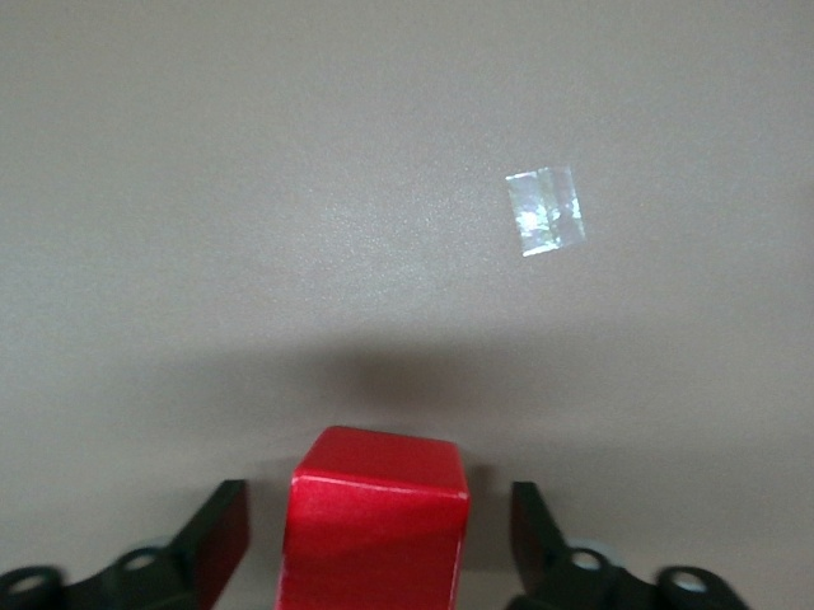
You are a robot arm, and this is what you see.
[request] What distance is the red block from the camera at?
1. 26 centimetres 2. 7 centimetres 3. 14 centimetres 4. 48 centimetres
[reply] 3
